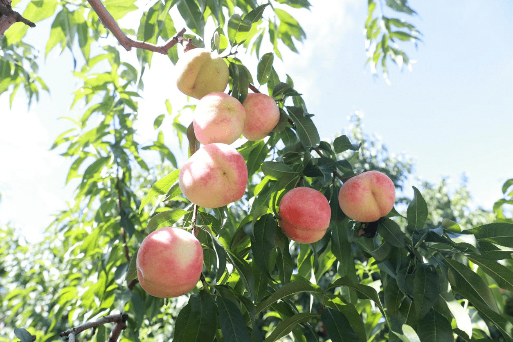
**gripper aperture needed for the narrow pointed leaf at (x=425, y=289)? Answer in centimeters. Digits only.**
3.0

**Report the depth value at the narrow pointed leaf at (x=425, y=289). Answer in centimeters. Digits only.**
55.5

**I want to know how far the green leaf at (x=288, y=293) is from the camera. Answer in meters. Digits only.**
0.578

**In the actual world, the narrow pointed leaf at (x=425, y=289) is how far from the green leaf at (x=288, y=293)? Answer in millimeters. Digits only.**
162

